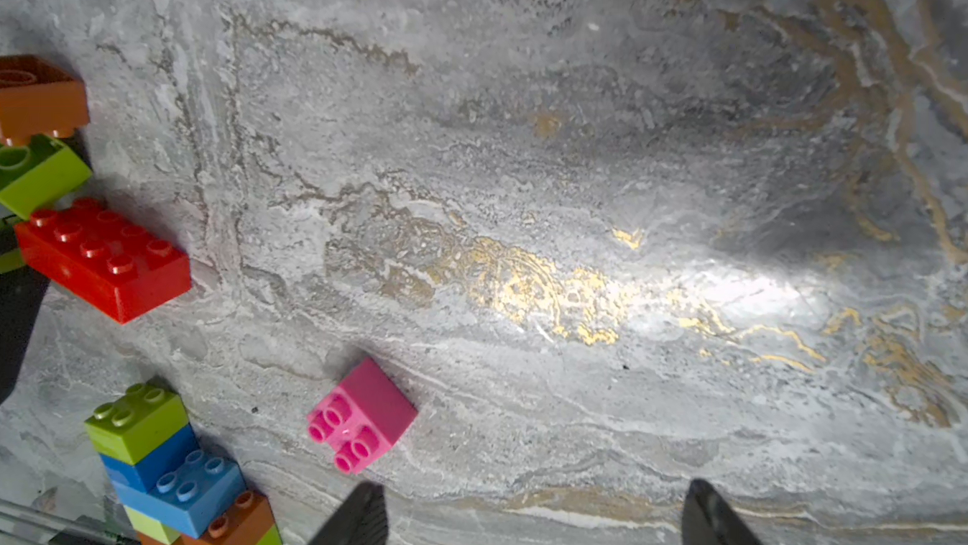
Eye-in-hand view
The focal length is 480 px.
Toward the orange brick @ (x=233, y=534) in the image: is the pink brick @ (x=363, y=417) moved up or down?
Down.

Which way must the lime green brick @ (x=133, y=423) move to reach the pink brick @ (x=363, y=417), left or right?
Right.

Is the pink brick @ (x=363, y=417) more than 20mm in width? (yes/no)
Yes.

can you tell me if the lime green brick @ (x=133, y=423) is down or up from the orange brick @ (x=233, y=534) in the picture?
Up.

